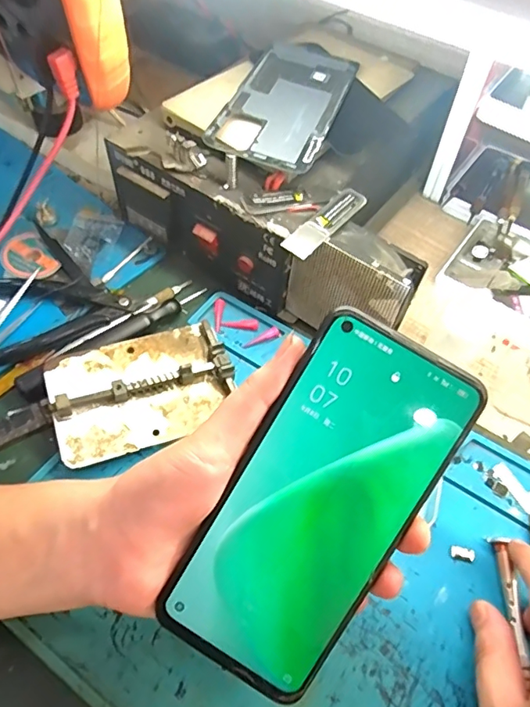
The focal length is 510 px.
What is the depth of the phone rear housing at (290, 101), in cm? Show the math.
Edge pixels: (307, 48), (252, 162)
Real span ≈ 9.1 cm
Span in pixels = √((307 − 252)² + (162 − 48)²) = 127 px
Distance from the camera = focal length × real span / span in pixels = 510 × 9.1 / 127 = 36.5 cm
